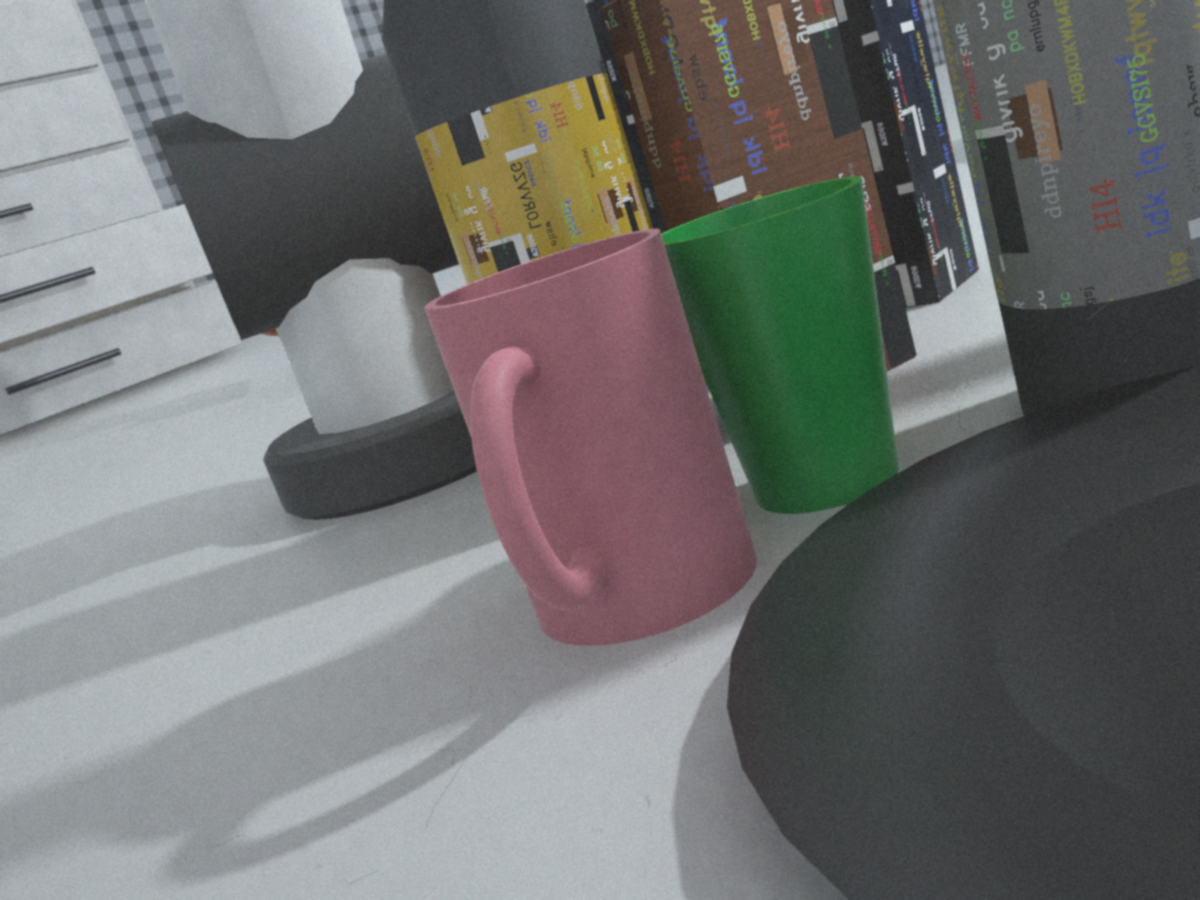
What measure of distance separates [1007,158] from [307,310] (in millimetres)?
325

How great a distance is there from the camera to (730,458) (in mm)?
419

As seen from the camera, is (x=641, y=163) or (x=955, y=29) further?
(x=641, y=163)

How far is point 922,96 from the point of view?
1.807 ft

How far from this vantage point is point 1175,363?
315 millimetres

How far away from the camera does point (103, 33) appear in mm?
2345

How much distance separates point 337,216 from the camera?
1.619ft

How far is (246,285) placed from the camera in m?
0.492

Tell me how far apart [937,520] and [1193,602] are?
68 millimetres

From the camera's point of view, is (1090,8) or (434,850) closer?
(434,850)

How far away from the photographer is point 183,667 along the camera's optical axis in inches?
15.26

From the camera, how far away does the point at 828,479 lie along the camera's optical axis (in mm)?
336

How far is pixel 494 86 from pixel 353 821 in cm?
24.5

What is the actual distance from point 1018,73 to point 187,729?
31.2 centimetres

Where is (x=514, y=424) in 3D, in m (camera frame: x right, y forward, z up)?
(-0.022, 0.283, 0.007)

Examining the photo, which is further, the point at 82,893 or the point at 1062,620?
the point at 82,893

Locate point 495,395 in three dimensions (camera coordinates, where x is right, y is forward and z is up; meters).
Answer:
(-0.024, 0.251, 0.013)
